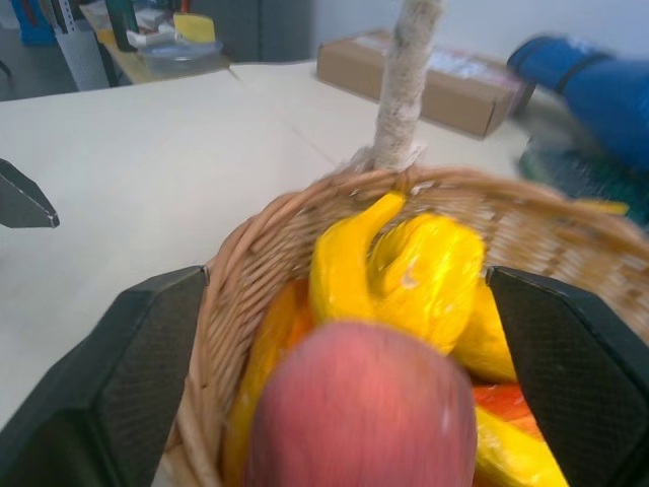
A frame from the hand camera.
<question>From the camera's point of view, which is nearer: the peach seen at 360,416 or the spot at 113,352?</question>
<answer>Closer: the spot at 113,352</answer>
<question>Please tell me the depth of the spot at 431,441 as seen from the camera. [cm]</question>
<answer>The depth is 9.4 centimetres.</answer>
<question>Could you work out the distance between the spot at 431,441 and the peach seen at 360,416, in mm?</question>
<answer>My estimate is 18 millimetres.</answer>
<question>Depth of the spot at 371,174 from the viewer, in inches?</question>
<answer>Looks like 8.0 inches.</answer>
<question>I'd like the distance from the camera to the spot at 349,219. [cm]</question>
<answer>It's 19.5 centimetres away.</answer>
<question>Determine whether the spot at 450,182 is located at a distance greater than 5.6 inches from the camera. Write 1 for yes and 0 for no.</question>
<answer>1</answer>
